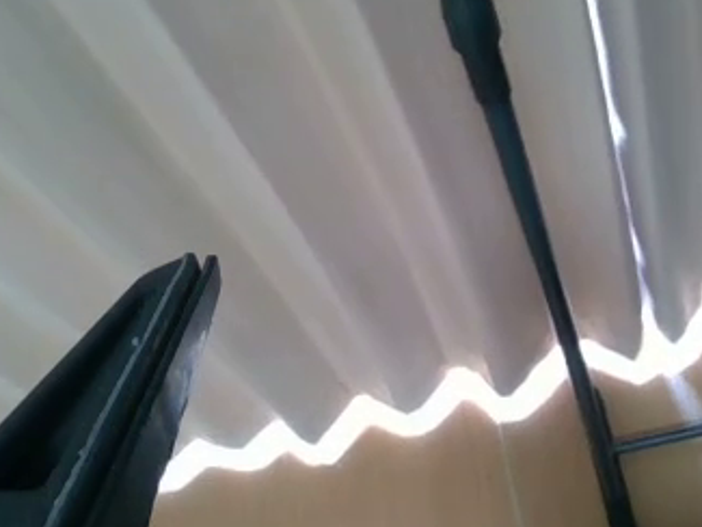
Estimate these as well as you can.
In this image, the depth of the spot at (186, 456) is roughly 1299 millimeters.
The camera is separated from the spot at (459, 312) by 1050 millimeters.
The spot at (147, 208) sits 860 millimeters from the camera.
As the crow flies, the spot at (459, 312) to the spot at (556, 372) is 209 millimeters.
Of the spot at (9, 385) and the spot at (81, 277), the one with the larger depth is the spot at (9, 385).
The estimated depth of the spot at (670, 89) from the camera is 745 millimeters.
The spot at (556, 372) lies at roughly 1113 millimeters from the camera.
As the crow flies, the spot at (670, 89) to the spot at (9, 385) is 1000 millimeters.
